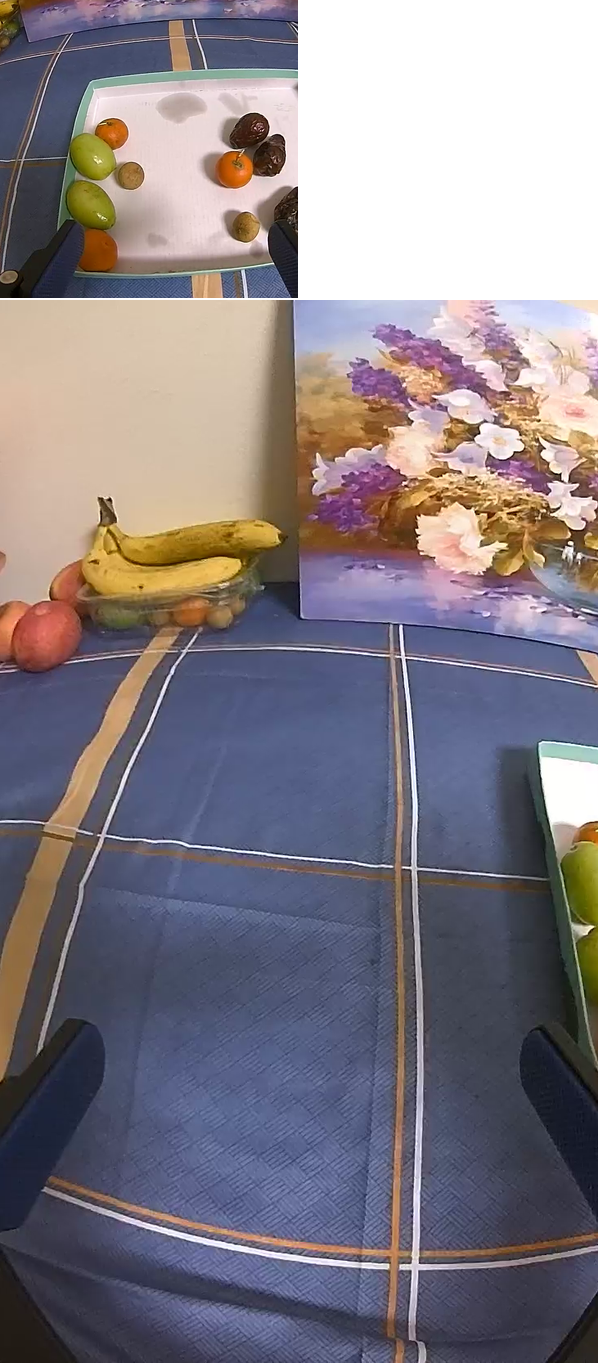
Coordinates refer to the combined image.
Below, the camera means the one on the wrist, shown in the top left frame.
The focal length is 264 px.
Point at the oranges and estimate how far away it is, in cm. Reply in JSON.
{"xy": [112, 133], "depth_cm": 26.5}
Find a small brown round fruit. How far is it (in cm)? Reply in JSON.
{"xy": [131, 175], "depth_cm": 24.1}
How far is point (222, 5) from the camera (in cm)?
42.9
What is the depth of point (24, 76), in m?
0.377
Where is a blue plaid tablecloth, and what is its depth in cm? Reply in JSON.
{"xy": [4, 184], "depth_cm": 26.5}
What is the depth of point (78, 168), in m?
0.244
